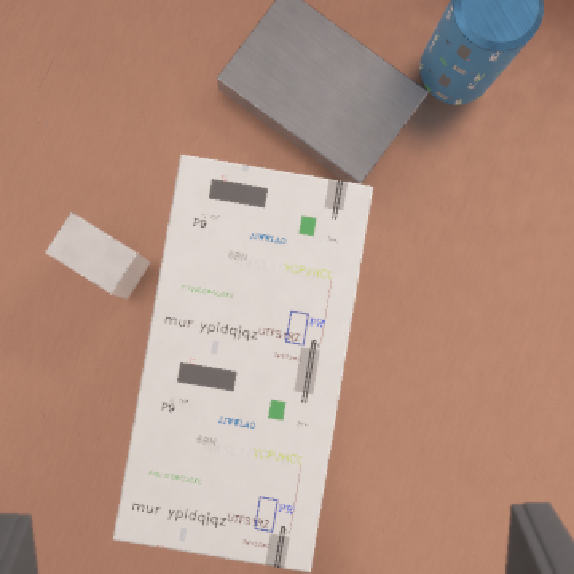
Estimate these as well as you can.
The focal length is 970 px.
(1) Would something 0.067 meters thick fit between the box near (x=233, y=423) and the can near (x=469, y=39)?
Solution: Yes.
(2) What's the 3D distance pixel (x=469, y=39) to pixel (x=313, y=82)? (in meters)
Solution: 0.130
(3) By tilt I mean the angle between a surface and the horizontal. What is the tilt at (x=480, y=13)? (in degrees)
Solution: 0
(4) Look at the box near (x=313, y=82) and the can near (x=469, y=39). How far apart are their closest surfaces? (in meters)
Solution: 0.009
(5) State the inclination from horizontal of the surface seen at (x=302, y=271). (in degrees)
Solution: 0
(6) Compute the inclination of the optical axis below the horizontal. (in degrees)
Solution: 86
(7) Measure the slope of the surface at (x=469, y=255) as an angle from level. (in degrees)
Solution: 0
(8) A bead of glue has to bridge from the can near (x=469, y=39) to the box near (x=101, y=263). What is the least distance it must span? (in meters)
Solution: 0.231
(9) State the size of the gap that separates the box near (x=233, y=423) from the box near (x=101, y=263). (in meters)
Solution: 0.038
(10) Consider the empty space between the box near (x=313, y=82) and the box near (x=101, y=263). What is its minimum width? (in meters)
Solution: 0.127
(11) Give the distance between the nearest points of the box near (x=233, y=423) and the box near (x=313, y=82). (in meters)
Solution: 0.041
